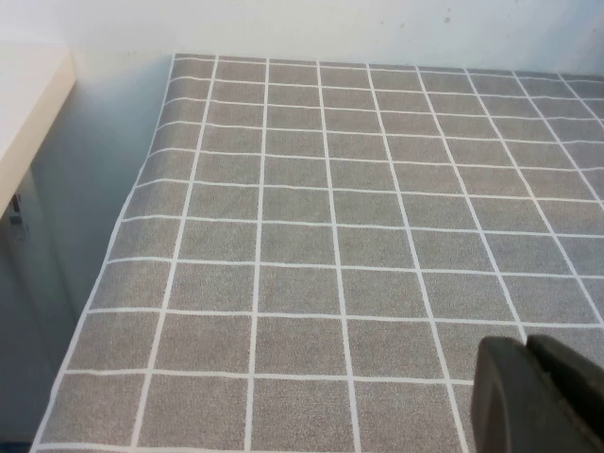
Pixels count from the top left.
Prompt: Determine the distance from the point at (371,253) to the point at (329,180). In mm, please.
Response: Looks like 80 millimetres.

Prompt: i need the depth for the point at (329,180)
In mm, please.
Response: Estimated at 419 millimetres.

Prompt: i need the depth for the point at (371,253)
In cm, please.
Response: Close to 36.3 centimetres.

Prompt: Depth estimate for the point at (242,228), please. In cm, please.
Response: The camera is 37.3 centimetres from the point at (242,228).

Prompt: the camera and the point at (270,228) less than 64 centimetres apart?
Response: Yep.

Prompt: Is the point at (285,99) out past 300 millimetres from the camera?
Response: Yep.

